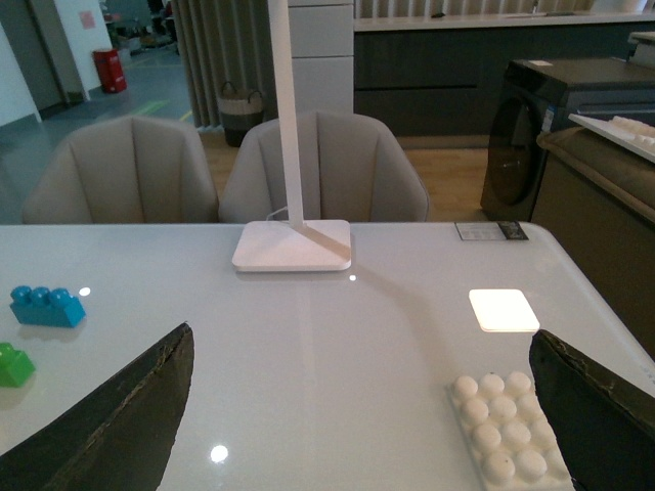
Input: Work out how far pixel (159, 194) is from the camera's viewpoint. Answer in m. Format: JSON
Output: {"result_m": 1.040}
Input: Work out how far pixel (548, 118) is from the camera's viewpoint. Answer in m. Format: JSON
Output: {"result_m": 1.744}
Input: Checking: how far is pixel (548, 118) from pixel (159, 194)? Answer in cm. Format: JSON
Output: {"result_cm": 160.9}
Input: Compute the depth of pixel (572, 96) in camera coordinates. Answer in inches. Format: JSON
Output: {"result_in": 64.1}
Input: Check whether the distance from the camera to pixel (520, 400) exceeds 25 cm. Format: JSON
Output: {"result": true}
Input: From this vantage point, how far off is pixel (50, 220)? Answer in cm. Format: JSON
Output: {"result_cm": 97.2}
